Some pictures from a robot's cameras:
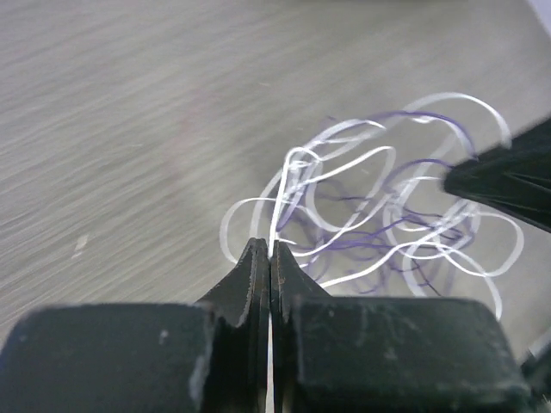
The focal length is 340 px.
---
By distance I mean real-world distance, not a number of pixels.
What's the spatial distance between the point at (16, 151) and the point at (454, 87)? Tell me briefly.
Roughly 504 millimetres in a straight line.
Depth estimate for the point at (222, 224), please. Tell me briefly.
349 millimetres from the camera.
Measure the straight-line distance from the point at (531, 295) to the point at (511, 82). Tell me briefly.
Just about 285 millimetres.
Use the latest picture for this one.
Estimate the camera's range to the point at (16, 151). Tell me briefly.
318 millimetres from the camera.
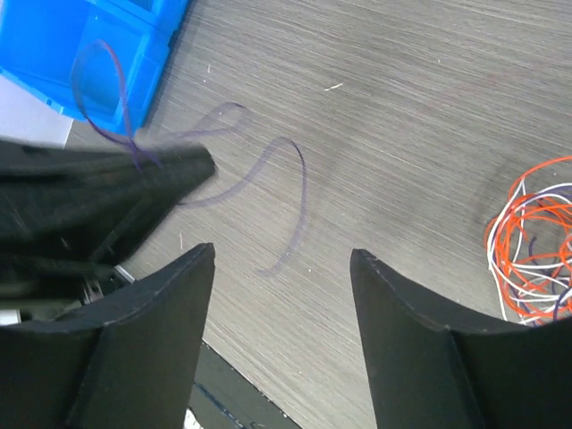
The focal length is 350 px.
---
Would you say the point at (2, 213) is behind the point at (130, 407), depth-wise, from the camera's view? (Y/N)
Y
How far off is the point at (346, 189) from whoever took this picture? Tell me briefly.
Close to 394 millimetres.
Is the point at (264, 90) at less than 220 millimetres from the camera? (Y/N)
N
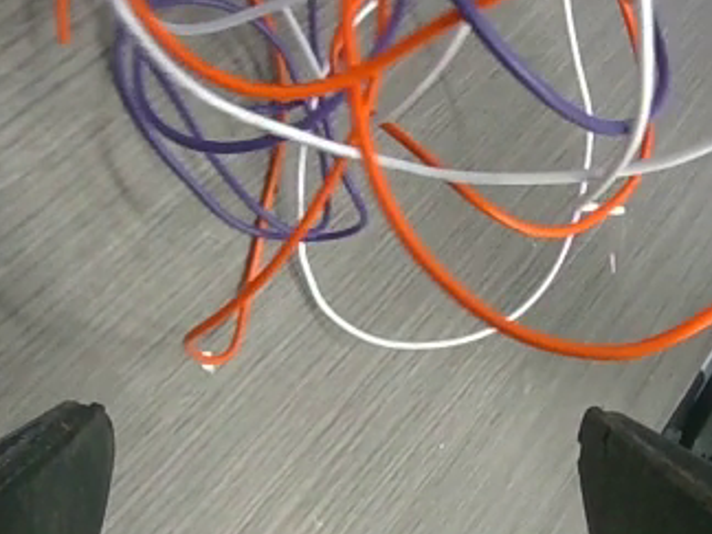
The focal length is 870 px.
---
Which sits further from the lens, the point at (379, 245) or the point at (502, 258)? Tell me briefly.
It would be the point at (502, 258).
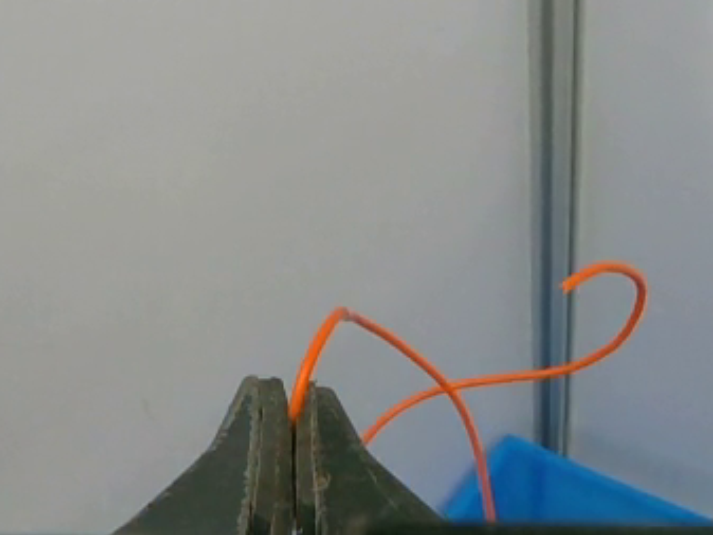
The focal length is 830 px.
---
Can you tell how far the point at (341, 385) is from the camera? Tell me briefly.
Somewhere near 549 millimetres.
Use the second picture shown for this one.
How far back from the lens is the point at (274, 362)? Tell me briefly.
The point at (274, 362) sits about 434 millimetres away.
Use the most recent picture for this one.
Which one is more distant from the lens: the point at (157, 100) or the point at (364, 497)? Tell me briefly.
The point at (157, 100).
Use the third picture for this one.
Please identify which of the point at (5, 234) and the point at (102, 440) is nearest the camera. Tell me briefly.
Should be the point at (102, 440).
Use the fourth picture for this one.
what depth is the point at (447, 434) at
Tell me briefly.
Maybe 692 millimetres.
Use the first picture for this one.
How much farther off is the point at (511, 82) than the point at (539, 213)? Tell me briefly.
264 millimetres behind.
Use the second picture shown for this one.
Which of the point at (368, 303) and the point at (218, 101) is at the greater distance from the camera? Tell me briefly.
The point at (218, 101) lies farther out.
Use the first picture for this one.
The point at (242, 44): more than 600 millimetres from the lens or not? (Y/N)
N
